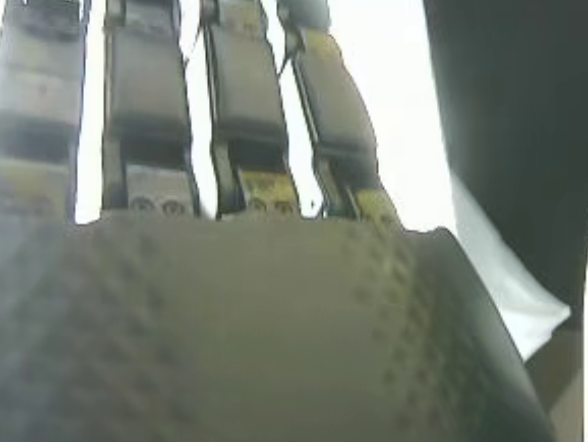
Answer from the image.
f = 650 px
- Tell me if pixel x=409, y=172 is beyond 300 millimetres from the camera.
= yes
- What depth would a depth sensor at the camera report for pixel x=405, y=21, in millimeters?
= 418
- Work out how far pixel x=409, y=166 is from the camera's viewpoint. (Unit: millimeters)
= 461
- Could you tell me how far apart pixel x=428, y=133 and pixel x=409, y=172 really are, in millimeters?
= 31
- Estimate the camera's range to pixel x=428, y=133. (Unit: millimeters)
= 458
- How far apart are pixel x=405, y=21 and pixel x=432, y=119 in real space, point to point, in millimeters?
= 75
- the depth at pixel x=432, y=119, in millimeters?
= 456
